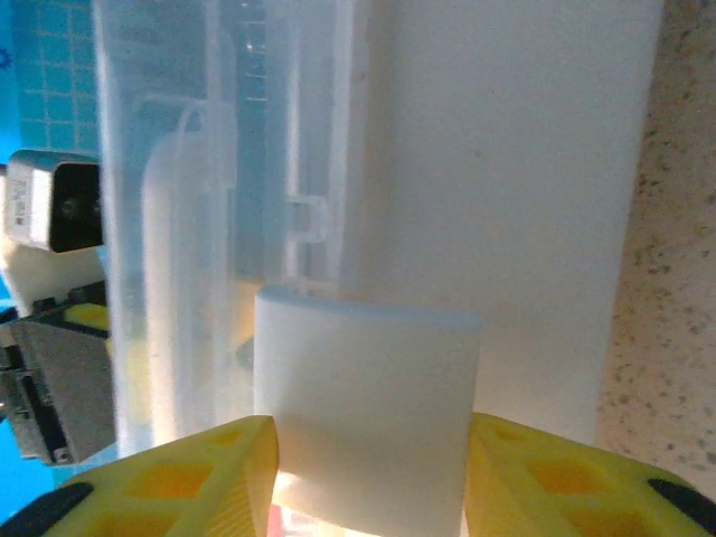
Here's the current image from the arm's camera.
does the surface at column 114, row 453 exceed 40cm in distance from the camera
No
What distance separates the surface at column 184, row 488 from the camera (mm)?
~72mm
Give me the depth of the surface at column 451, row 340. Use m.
~0.079m
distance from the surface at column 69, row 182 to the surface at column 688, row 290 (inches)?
~9.2in
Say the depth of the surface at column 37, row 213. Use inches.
~7.3in
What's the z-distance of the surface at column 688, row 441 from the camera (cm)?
~12.2cm
